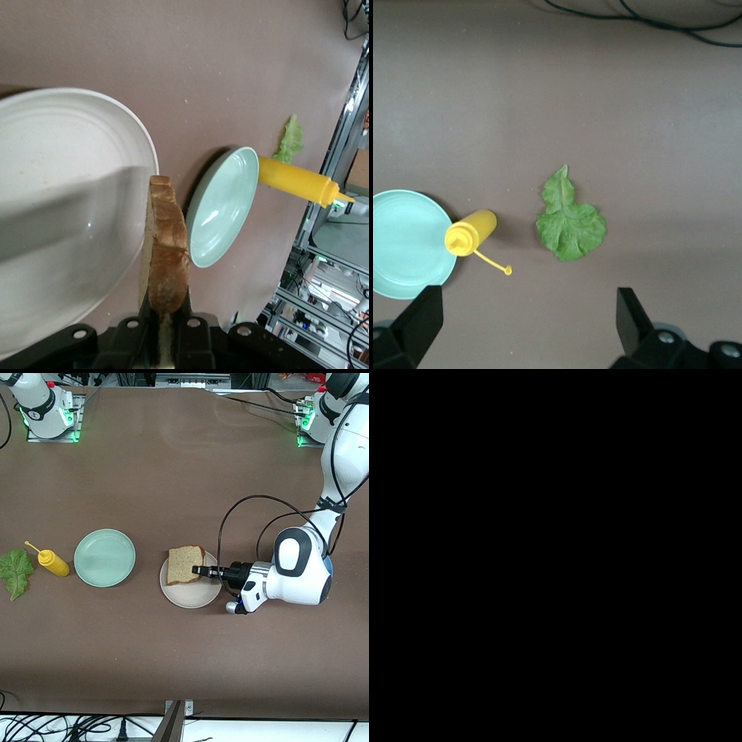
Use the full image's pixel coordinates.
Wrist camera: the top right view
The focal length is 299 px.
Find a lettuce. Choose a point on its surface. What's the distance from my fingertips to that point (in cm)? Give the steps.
Where the fingertips would meet: pixel (532, 294), depth ≈ 16.4 cm
Lettuce: pixel (570, 222), depth ≈ 53.6 cm
Ahead = object depth - fingertip depth = 53.6 - 16.4 = 37.2 cm
Right of the fingertips ≈ 4.5 cm
Down from the fingertips ≈ 0.6 cm
Straight-line distance = sqrt(ahead^2 + right^2 + down^2) = sqrt(37.2^2 + 4.5^2 + 0.6^2) = 37.5 cm
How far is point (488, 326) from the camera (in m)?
0.561
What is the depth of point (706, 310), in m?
0.555
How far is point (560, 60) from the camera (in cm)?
52.2
